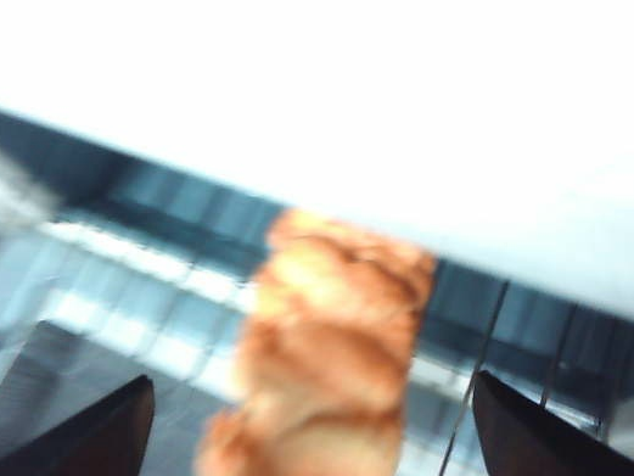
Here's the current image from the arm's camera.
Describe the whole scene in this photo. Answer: A blurry, lumpy golden-brown item that looks like bread sits in the middle, among bluish-grey surfaces and thin dark lines. A bright white area fills the top of the view. Dark gripper fingers show at the lower left and lower right.
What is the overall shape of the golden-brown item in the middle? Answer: It is long and lumpy, with rounded bulges along its length.
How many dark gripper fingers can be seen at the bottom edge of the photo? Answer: Two dark gripper fingers can be seen.
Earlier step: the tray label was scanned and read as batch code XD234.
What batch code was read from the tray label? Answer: The batch code was XD234.
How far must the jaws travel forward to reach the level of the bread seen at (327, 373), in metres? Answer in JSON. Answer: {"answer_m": 0.023}
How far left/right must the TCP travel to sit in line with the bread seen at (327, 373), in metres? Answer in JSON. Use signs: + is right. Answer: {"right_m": 0.003}
